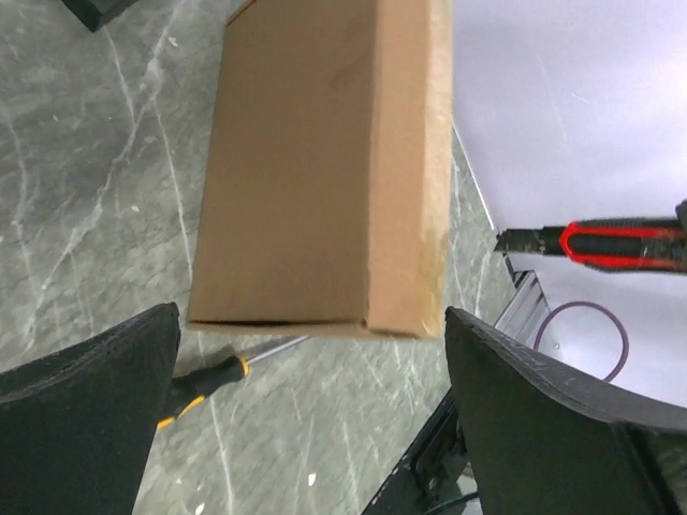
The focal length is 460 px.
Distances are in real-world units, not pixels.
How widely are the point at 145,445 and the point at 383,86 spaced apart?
0.653ft

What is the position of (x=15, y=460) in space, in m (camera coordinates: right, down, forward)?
(-0.051, 0.032, 0.070)

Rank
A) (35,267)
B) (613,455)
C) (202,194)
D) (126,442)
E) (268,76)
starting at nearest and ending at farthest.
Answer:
1. (613,455)
2. (126,442)
3. (35,267)
4. (268,76)
5. (202,194)

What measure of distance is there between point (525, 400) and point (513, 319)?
2.073ft

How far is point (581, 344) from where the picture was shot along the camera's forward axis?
75.7 cm

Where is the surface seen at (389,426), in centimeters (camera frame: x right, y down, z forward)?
(4.7, 17.6, 48.2)

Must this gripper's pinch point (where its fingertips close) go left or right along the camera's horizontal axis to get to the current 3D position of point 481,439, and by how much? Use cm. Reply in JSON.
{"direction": "right", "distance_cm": 4.4}

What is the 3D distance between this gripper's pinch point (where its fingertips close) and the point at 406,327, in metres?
0.095

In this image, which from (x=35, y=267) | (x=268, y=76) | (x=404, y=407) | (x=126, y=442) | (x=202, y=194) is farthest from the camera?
(x=404, y=407)

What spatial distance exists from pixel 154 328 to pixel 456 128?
2.085ft

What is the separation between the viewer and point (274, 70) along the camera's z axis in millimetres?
317

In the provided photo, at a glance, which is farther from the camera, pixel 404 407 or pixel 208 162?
pixel 404 407

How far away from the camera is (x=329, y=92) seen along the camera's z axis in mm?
267

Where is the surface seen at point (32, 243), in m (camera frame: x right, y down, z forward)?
(-0.194, -0.009, 0.282)

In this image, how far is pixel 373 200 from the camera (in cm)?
22.9

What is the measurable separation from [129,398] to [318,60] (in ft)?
0.759

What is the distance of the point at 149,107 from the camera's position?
0.342 meters

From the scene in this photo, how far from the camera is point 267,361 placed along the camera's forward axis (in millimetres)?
390

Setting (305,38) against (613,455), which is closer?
(613,455)

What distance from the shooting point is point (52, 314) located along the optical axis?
0.934 ft

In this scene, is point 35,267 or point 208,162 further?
point 208,162

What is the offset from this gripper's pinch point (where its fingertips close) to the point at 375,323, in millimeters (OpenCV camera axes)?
(25, 13, 71)

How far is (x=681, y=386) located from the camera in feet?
2.253

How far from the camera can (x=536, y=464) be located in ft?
0.275

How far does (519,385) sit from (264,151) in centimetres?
25.2

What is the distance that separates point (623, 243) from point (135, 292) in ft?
1.033

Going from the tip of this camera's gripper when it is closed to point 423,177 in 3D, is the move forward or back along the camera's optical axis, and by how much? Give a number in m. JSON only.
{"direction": "forward", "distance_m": 0.106}
